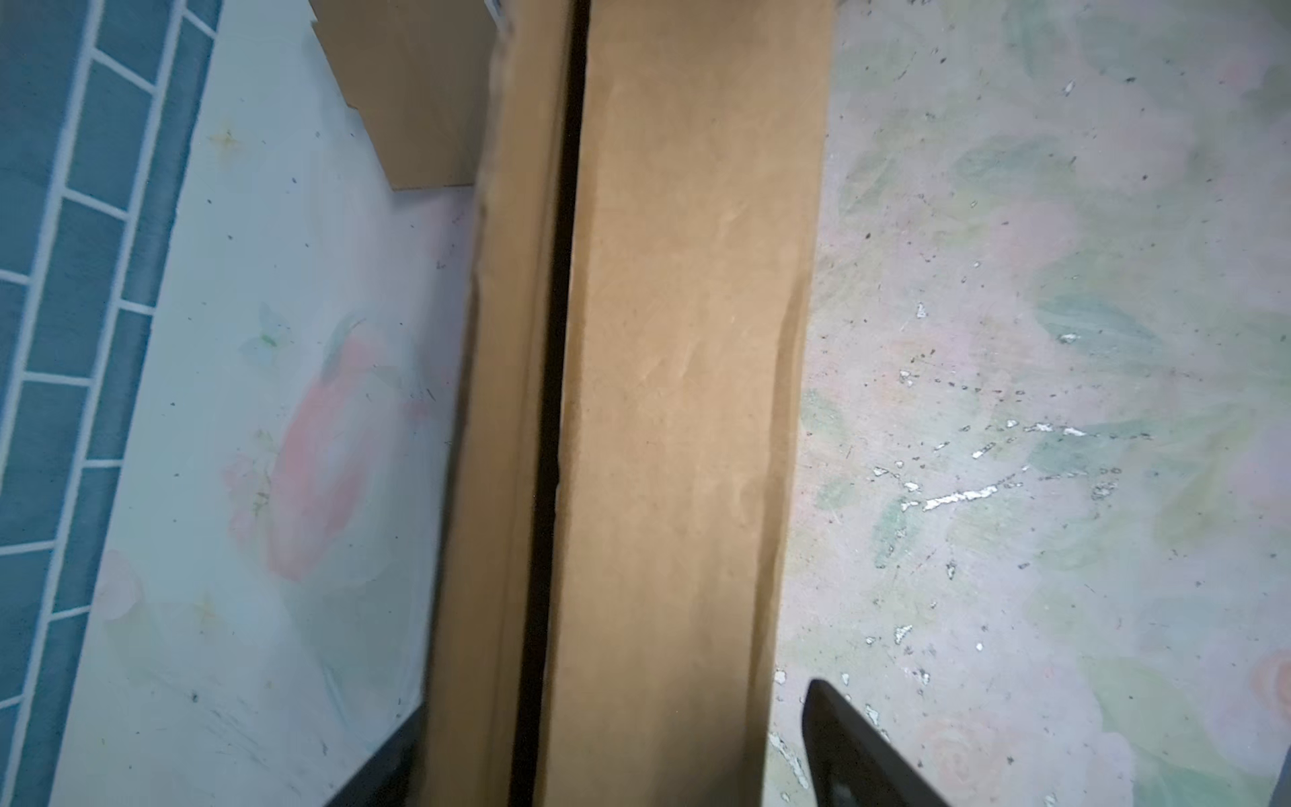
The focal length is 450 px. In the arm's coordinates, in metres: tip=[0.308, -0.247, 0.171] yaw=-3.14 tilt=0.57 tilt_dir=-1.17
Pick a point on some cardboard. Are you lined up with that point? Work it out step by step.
Cardboard: pixel (405, 52)
Spot straight below the gripper: (694, 555)
Offset right in the picture ≈ -0.180 m
Offset up in the picture ≈ 0.296 m
Picture right, in the arm's axes = (cos(yaw), sin(yaw)) = (cos(-3.14), sin(-3.14)) = (-1.000, -0.002)
Picture up, in the arm's axes = (-sin(yaw), cos(yaw)) = (0.002, -1.000)
Move = offset right * picture right + offset up * picture up = -0.180 * (-1.000, -0.002) + 0.296 * (0.002, -1.000) = (0.181, -0.296) m
New position = tip + move = (0.308, -0.247) + (0.181, -0.296) = (0.489, -0.543) m
Distance to move = sqrt(0.181^2 + (-0.296)^2) = 0.347 m
Lined up (within 0.02 m)? 0.347 >= 0.02, so no
